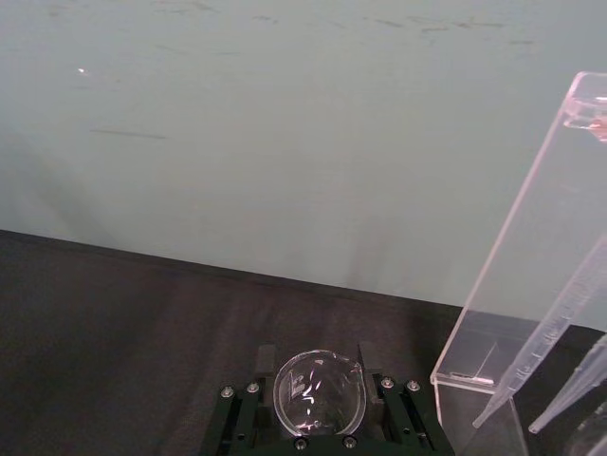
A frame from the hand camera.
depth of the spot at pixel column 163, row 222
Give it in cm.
66.2 centimeters
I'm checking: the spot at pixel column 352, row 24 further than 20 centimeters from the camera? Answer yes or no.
Yes
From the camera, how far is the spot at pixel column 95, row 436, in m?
0.201 meters
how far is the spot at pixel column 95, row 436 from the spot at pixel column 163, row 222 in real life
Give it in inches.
19.5 inches
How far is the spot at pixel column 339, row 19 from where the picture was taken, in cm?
41.8 centimeters
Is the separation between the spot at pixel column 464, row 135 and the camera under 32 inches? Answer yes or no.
Yes
